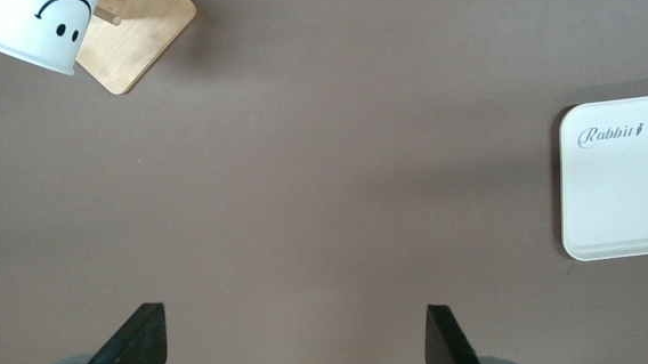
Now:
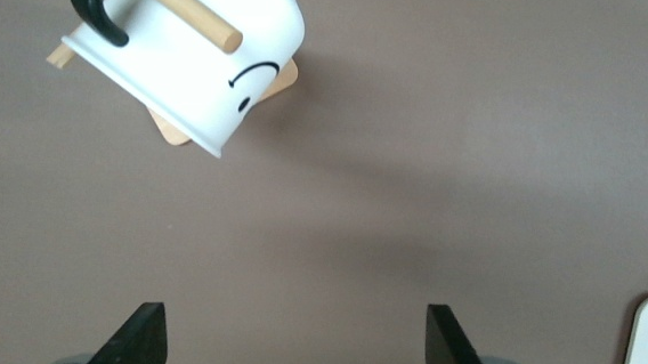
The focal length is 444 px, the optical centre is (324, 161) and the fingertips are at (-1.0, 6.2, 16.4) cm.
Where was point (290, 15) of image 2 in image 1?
out of view
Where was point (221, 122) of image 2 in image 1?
[46, 45]
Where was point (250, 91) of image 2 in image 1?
[63, 19]
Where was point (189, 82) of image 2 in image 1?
[4, 22]
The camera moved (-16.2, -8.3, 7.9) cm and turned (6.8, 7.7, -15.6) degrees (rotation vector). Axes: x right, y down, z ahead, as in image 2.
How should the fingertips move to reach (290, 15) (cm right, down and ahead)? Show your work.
Match in image 1: out of view, so can't triangulate
Estimated depth ≈ 21.7 cm
Right of the camera = (x - centre x) · depth / focal length = (290 - 324) · 21.7 / 444 = -1.7 cm
Down from the camera = (y - centre y) · depth / focal length = (15 - 161) · 21.7 / 444 = -7.1 cm
Offset = (right, down, depth) - fingertips = (-1.7, -7.1, 21.7) - (-1.0, 6.2, 16.4) = (-0.7, -13.3, 5.3) cm
Is that point where the fingertips would close? no
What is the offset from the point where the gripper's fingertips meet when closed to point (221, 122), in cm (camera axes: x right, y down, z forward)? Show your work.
Match in image 1: (46, 45)
Lens distortion: small
Without the rotation = (46, 45) rotated by (-6.8, -7.7, 15.6) degrees = (6, 9)
Shift in x = 6 - 221 = -215 px
Pixels from centre = 6 - 324 = -318 px
Depth = (focal length · move right - pixels from centre · move ahead) / shift = (444 · (-16.2) - (-318) · 7.9) / (-215) = (-7192.8 - (-2512.2)) / (-215) = -4680.6 / (-215) = 21.8 cm
Right of the camera = (x - centre x) · depth / focal length = (221 - 324) · 21.8 / 444 = -5.1 cm
Down from the camera = (y - centre y) · depth / focal length = (122 - 161) · 21.8 / 444 = -1.9 cm
Offset = (right, down, depth) - fingertips = (-5.1, -1.9, 21.8) - (-1.0, 6.2, 16.4) = (-4.1, -8.1, 5.4) cm
Is that point where the fingertips would close? no
